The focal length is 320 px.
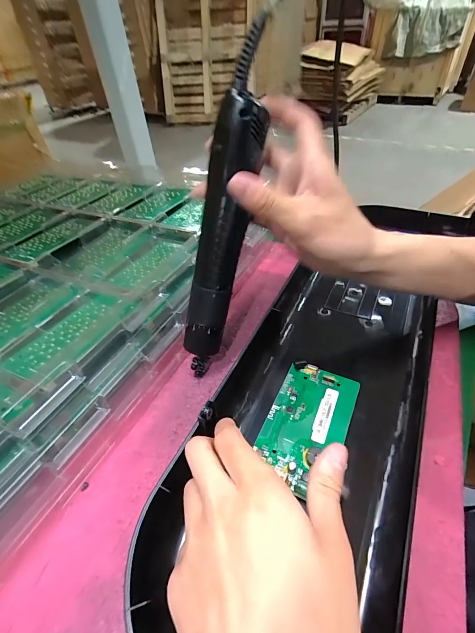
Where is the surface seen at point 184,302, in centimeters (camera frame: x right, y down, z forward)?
(-5.1, -1.3, 30.7)

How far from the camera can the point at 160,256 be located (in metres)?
0.358

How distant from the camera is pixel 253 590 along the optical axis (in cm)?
13.0

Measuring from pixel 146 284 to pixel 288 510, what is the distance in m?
0.233

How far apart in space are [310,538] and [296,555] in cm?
1.1

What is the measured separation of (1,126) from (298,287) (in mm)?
931

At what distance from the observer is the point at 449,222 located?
39.6 cm

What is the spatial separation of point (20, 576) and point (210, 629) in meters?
0.147

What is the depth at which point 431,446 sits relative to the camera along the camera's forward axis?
0.240 metres

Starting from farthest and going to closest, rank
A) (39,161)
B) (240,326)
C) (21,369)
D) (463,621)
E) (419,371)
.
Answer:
(39,161) > (240,326) > (419,371) > (21,369) > (463,621)

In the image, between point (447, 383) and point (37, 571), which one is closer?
point (37, 571)

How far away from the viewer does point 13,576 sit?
200 mm

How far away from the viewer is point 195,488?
0.190 meters

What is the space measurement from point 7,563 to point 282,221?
0.287 metres

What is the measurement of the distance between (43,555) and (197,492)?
11.7 cm

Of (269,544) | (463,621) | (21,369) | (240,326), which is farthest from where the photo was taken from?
(240,326)

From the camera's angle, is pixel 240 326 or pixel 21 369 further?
pixel 240 326

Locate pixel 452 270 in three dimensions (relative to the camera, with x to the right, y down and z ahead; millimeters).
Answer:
(173, -37, 257)

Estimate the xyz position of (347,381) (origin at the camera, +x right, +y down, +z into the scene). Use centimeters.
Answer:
(9.5, 5.6, 27.6)

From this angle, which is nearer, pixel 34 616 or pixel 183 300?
pixel 34 616

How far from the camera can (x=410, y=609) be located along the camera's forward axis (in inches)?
6.98

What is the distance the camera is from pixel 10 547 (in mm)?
209

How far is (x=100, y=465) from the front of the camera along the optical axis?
24.7 centimetres
